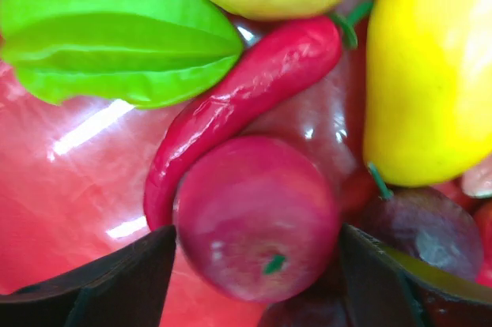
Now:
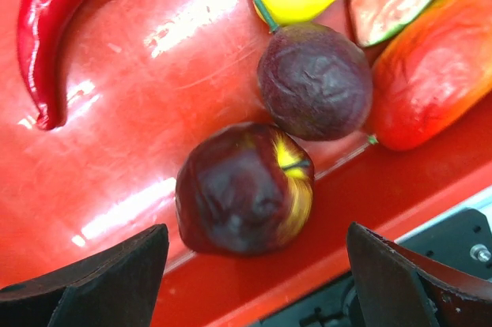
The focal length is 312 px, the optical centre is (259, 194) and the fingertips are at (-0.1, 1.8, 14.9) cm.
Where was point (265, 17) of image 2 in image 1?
[379, 185]
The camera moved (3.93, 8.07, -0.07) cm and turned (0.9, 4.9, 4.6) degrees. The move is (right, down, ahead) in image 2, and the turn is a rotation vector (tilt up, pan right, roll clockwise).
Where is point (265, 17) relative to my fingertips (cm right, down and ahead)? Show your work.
In image 1: (379, 185)
Lens distortion: small
With the camera's turn undone = (379, 185) rotated by (-0.9, -4.9, -4.6) degrees = (348, 182)
Disparity in y = 182 - 17 = 165 px
Pixels from centre = 182 - 194 = -12 px
Depth = (focal length * move down - pixels from centre * move ahead) / disparity = (312 * 8.07 - (-12) * (-0.07)) / 165 = (2517.84 - 0.84) / 165 = 2517 / 165 = 15.3 cm
Right of the camera = (x - centre x) * depth / focal length = (265 - 259) * 15.3 / 312 = 0.3 cm
Down from the camera = (y - centre y) * depth / focal length = (17 - 194) * 15.3 / 312 = -8.7 cm
From the fingertips = (right, down, depth) - fingertips = (0.3, -8.7, 15.3) - (-0.1, 1.8, 14.9) = (0.4, -10.5, 0.4) cm
Between the fingers? no
